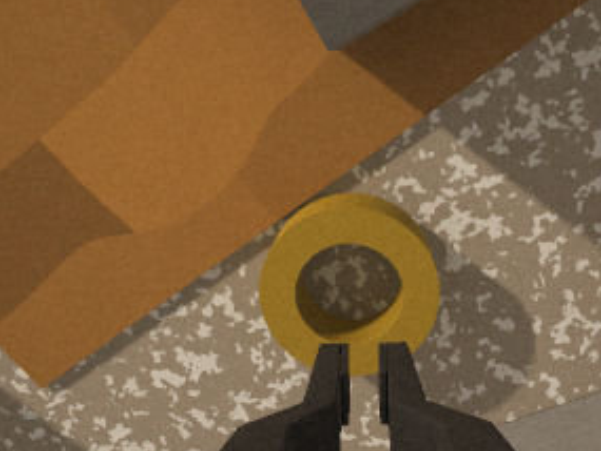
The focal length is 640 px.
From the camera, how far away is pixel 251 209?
0.200 m

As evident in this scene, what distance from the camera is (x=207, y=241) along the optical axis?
0.205 meters

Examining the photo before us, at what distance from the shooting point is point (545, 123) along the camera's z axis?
7.29 inches

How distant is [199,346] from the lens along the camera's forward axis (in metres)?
0.218
